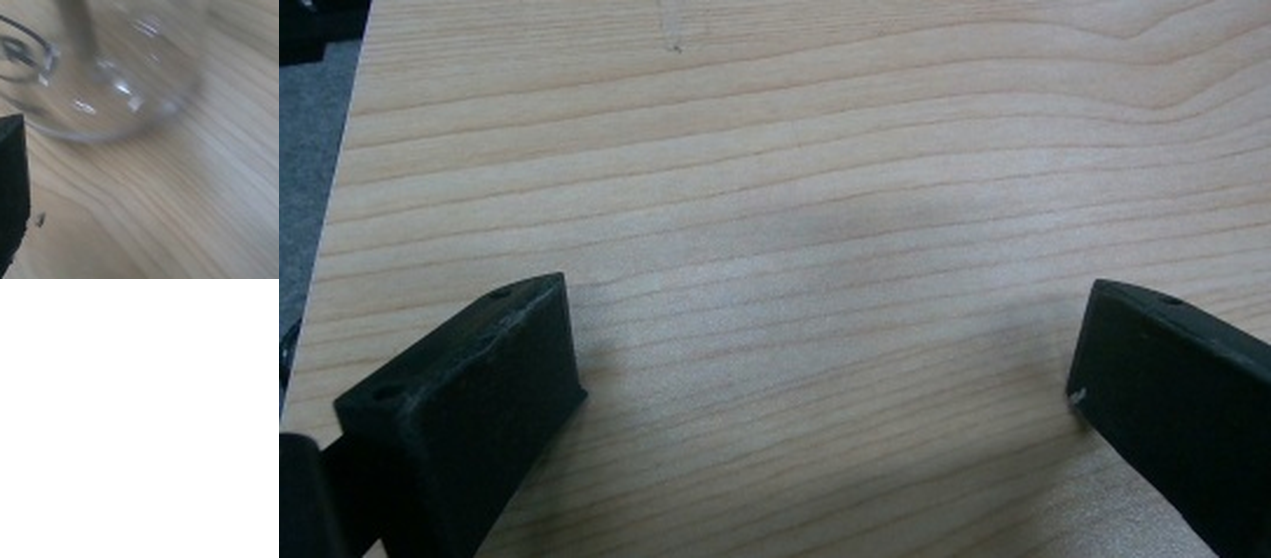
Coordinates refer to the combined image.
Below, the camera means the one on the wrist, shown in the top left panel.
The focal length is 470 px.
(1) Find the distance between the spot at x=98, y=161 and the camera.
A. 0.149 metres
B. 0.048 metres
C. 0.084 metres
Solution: A
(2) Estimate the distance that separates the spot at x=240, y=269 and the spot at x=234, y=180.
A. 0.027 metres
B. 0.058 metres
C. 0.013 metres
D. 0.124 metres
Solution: A
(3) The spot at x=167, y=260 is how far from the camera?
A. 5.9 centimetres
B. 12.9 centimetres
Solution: B
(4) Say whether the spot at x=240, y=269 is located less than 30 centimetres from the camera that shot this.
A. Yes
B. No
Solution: A
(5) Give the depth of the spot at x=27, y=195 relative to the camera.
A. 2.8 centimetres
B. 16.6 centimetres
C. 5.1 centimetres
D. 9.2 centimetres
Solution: D
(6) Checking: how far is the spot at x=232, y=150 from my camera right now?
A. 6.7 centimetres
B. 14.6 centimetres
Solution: B
